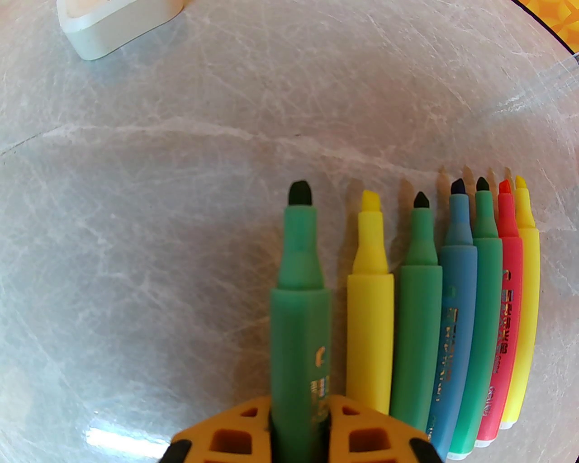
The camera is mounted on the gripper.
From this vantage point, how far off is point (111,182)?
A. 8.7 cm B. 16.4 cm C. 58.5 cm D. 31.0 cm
A.
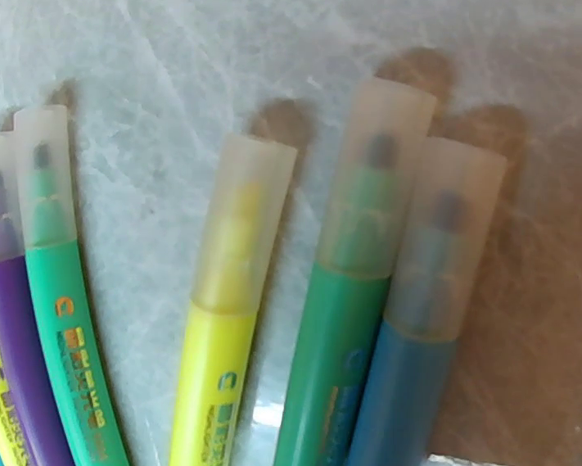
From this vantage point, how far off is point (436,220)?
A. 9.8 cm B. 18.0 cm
A.
